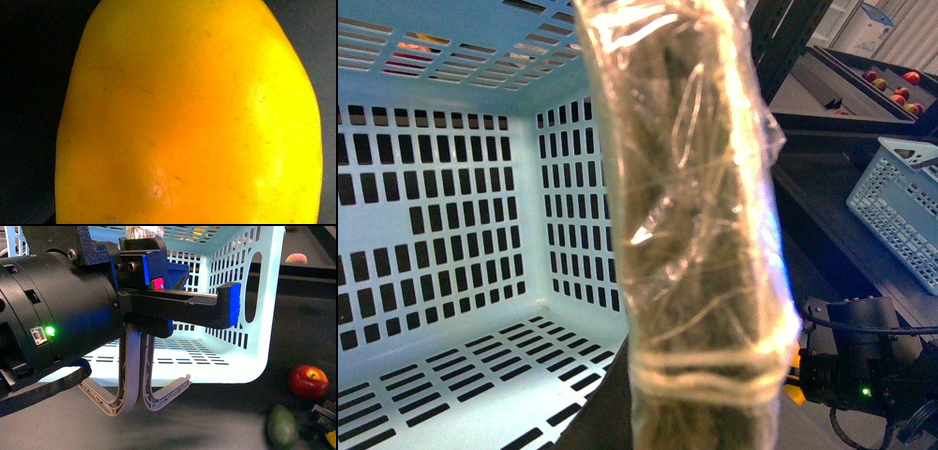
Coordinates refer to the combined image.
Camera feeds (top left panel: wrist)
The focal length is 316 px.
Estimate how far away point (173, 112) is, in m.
0.060
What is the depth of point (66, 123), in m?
0.072
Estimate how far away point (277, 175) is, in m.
0.061
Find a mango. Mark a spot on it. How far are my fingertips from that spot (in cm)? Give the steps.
Where the fingertips would meet: at (164, 204), depth ≈ 10.0 cm
Mango: at (186, 153), depth ≈ 6.0 cm
Ahead = object depth - fingertip depth = 6.0 - 10.0 = -4.0 cm
Right of the fingertips ≈ 0.1 cm
Down from the fingertips ≈ -1.9 cm
Straight-line distance = sqrt(ahead^2 + right^2 + down^2) = sqrt((-4.0)^2 + 0.1^2 + (-1.9)^2) = 4.4 cm
